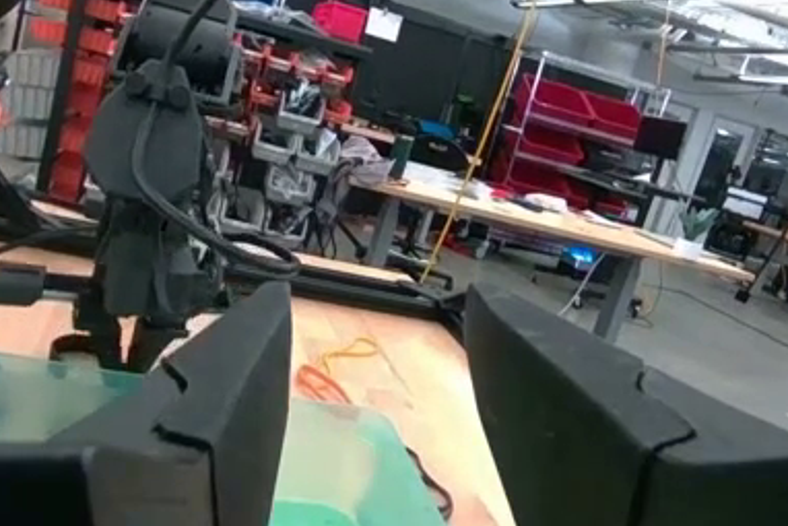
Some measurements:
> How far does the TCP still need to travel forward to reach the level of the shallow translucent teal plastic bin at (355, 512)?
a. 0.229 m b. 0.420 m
a
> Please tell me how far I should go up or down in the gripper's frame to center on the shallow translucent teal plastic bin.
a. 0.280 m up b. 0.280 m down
b
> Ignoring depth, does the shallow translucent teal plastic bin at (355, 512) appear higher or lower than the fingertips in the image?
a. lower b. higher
a
